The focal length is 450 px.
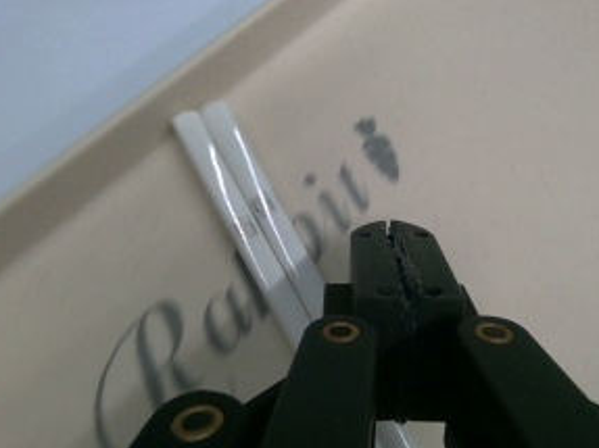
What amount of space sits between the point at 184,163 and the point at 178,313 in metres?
0.04

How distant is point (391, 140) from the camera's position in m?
0.13

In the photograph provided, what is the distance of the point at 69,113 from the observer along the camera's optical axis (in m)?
0.13

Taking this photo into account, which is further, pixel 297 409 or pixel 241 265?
pixel 241 265

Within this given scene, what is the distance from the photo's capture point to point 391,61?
5.48 inches

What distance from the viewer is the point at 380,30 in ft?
0.47

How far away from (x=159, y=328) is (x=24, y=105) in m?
0.07

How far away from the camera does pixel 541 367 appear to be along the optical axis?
58 millimetres

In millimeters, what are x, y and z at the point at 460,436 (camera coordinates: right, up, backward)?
(25, -34, -68)

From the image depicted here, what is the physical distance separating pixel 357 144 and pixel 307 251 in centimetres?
3.5

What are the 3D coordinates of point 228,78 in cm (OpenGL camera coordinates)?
(-2.0, 4.1, -13.1)

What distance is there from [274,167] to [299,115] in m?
0.02

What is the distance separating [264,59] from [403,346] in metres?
0.10

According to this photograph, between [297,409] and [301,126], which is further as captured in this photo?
[301,126]

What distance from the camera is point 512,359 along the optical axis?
0.200ft

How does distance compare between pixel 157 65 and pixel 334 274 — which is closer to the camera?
pixel 334 274

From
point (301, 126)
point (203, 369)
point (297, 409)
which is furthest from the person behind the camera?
point (301, 126)

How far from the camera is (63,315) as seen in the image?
11.2 cm

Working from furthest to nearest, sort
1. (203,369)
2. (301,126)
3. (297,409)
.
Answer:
(301,126) → (203,369) → (297,409)

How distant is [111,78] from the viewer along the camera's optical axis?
136 mm

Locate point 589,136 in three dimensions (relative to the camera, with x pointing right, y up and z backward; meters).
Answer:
(0.091, 0.028, -0.133)

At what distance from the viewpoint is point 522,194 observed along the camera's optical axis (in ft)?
0.41

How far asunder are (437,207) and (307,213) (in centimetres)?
3.6
